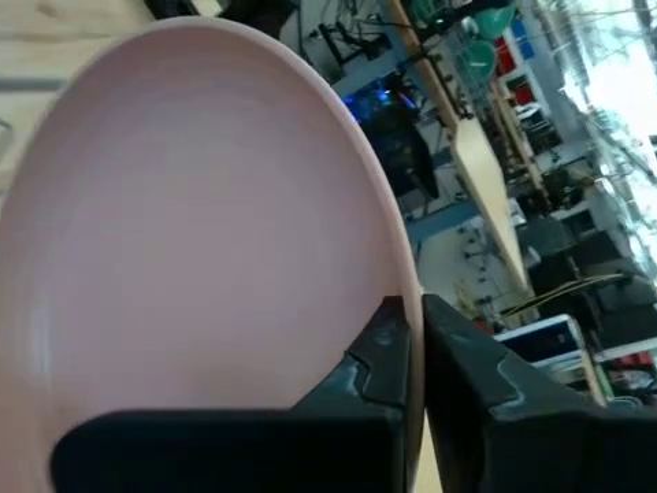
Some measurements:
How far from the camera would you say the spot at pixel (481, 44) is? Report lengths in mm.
roughly 2178mm
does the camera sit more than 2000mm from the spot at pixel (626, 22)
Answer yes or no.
yes
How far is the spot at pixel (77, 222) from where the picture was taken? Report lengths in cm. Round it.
roughly 18cm
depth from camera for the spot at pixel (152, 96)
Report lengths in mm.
roughly 156mm
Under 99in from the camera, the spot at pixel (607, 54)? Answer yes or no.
no
